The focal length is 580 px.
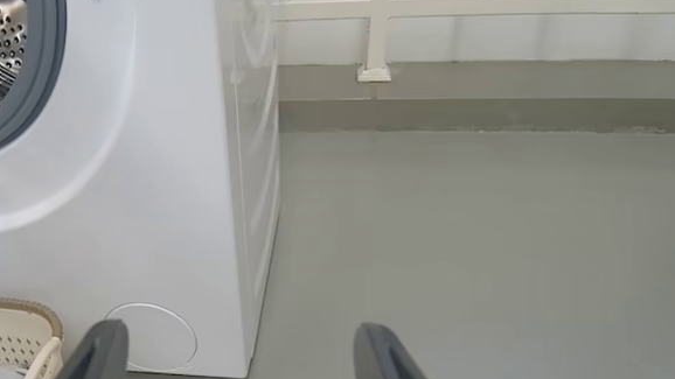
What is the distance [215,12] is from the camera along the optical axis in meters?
0.439

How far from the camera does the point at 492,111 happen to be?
1.233 metres

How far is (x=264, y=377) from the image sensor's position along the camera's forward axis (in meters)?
0.662

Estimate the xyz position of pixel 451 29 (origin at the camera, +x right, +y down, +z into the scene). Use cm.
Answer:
(23.8, -34.4, 137.8)

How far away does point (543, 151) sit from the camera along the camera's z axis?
46.27 inches

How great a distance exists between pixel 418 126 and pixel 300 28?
0.326 meters

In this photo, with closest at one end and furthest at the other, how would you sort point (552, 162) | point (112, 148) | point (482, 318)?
1. point (112, 148)
2. point (482, 318)
3. point (552, 162)

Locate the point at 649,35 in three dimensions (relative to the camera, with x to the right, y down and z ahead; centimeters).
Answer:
(64.2, -31.8, 139.6)

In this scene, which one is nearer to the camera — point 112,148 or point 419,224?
point 112,148

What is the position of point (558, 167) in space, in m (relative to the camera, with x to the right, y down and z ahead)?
(0.375, -0.035, 1.115)

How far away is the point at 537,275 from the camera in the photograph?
0.841 meters

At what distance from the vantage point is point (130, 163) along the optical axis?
49.6 centimetres

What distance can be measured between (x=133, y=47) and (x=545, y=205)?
745 millimetres

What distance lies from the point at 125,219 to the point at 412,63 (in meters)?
0.997

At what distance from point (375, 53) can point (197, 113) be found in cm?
84.4

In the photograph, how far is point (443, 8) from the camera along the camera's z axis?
4.068ft

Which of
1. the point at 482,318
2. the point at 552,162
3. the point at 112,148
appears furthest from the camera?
the point at 552,162

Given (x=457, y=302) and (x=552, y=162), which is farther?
(x=552, y=162)

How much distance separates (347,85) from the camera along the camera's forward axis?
4.179ft

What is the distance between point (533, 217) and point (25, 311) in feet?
2.451

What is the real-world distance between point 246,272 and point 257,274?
89 millimetres

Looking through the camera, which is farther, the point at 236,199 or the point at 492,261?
the point at 492,261

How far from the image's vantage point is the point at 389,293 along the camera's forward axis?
80.0 centimetres
